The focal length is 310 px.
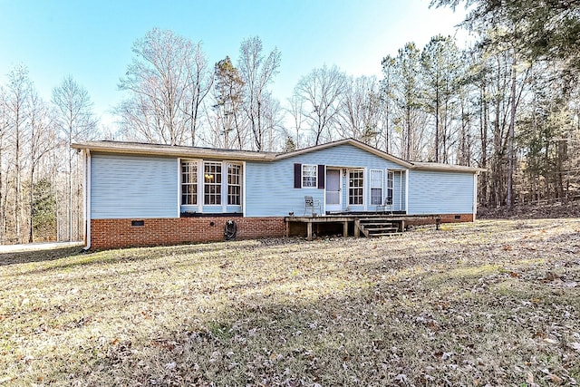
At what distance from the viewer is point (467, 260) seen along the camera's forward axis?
255 inches

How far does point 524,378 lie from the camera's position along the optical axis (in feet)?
8.27

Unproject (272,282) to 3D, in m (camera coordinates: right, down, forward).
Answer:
(-0.31, 1.58, 5.41)

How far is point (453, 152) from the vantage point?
2888cm

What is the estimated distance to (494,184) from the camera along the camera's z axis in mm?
23844

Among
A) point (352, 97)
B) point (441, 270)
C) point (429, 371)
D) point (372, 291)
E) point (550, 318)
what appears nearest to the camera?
point (429, 371)

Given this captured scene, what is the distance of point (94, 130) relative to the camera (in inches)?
874

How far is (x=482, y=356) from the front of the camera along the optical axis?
9.41 ft

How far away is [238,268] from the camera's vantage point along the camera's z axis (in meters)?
6.49

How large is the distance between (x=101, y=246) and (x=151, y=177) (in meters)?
2.63

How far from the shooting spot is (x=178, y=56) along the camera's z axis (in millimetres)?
21859

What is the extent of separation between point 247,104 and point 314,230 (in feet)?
51.6

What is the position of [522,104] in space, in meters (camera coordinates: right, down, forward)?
(16.32, -6.23, 21.42)

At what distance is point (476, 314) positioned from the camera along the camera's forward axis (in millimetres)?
3795

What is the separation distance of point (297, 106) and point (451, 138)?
14.3 m

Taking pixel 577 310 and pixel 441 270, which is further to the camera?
pixel 441 270

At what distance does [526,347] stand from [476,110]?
25.2 metres

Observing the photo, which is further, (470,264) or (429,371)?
(470,264)

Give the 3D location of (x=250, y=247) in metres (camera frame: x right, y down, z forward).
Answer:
(-1.17, 1.61, 9.06)

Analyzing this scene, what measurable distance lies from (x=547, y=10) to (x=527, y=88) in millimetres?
20057

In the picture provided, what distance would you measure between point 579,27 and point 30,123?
26328mm

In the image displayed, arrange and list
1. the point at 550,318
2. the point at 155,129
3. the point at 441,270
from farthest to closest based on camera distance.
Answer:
the point at 155,129
the point at 441,270
the point at 550,318

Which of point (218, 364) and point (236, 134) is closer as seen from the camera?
point (218, 364)
